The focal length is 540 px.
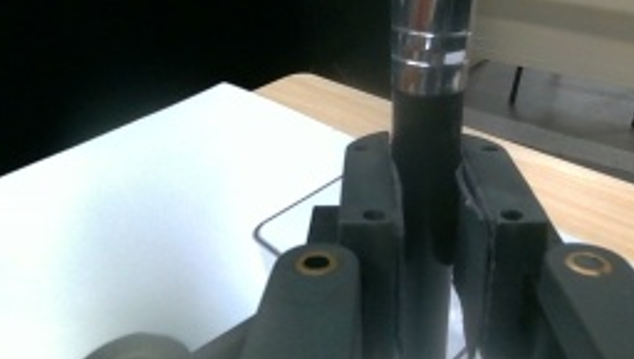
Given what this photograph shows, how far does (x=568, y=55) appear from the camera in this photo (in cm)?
136.8

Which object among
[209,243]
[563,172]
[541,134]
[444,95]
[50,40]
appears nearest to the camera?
[444,95]

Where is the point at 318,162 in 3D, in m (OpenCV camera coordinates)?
(0.002, -0.014, 0.434)

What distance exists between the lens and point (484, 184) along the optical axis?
8.4 cm

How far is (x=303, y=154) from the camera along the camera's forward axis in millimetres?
448

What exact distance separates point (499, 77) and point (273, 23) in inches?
50.64

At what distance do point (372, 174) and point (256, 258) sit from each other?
272 millimetres

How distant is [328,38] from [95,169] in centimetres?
72.1

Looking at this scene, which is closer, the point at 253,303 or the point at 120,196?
the point at 253,303

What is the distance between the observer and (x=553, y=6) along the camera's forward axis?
133.2 centimetres

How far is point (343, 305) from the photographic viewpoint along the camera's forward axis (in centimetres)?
6.2

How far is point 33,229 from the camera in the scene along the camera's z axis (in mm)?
424

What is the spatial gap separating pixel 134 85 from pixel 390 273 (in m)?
0.88

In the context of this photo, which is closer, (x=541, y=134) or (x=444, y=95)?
(x=444, y=95)

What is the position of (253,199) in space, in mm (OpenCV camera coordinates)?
(-45, 14, 406)

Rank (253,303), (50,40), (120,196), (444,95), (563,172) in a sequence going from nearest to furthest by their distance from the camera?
(444,95) → (253,303) → (563,172) → (120,196) → (50,40)

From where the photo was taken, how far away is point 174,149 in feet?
1.62

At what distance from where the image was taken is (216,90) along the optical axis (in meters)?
0.59

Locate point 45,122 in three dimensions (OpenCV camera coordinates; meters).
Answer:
(-0.391, -0.085, 0.823)

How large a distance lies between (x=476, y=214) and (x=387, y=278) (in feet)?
0.06

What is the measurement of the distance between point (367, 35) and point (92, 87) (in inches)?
23.25

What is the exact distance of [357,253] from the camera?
0.07 meters

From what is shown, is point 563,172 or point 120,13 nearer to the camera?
point 563,172
